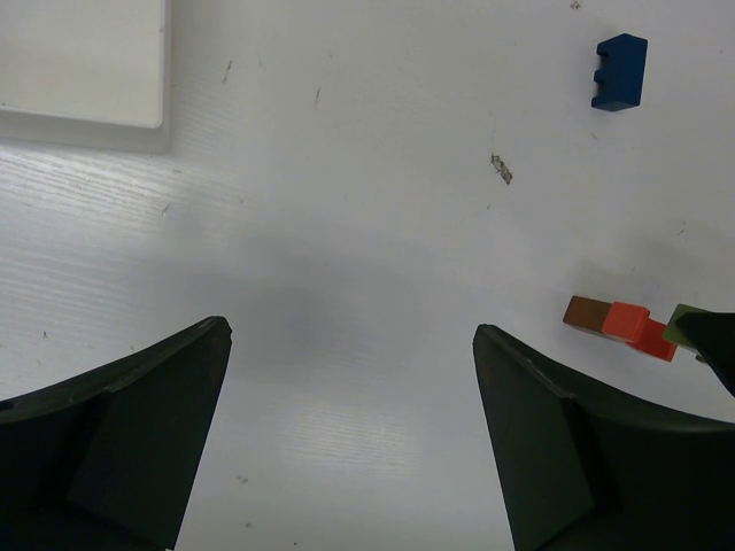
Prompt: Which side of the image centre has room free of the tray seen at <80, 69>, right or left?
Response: right

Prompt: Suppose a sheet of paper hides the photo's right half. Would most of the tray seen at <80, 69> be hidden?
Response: no

